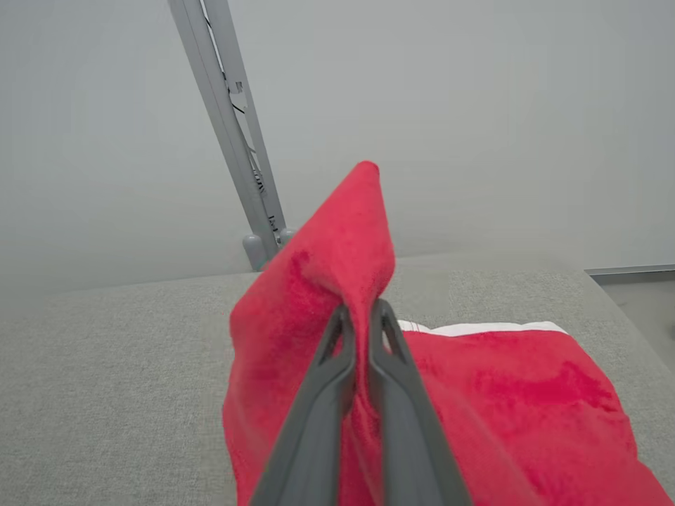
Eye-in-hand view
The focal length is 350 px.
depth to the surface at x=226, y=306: 0.379m
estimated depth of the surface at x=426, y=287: 0.369m
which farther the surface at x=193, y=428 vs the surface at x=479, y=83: the surface at x=479, y=83
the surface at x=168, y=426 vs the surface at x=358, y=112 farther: the surface at x=358, y=112
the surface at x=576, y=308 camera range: 0.317m
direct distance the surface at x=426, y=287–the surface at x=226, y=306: 0.217m
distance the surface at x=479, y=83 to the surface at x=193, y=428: 0.493m
